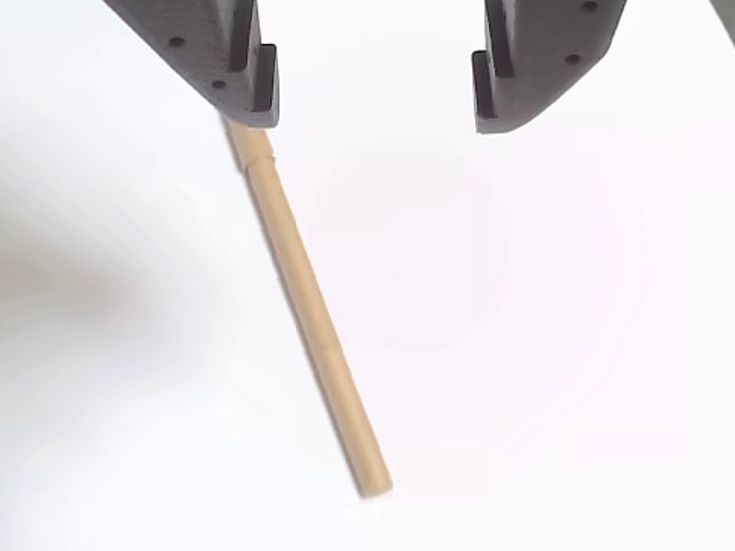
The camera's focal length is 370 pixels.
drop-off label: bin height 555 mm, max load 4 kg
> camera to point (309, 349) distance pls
0.22 m
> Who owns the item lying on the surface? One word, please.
Unknown
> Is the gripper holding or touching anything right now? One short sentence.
The jaws are open and don't appear to be holding anything.
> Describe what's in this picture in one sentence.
A slim tan, wood-coloured stick lies diagonally on a plain white surface, with two dark gripper jaws at the top of the frame.
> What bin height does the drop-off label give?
555 mm
